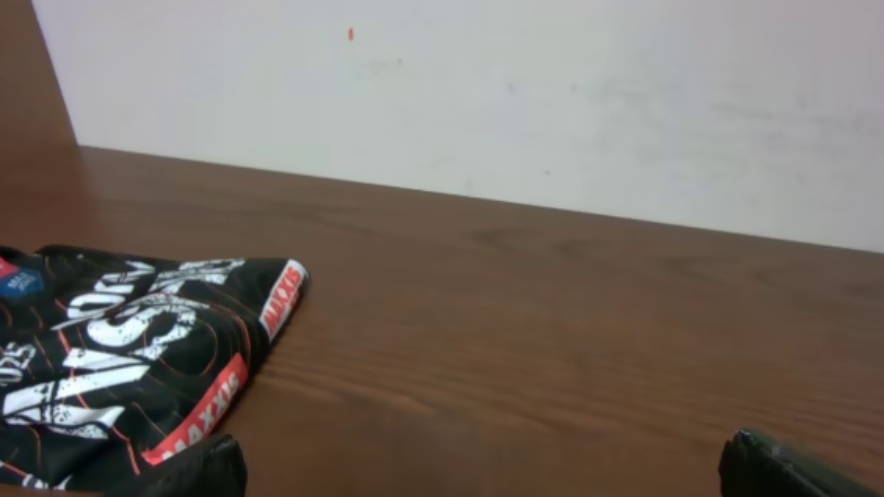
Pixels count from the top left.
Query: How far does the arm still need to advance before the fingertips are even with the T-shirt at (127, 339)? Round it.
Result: I'd say 16 cm.
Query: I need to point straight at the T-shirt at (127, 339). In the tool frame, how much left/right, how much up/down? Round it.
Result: You'd move 20 cm left and 8 cm down.
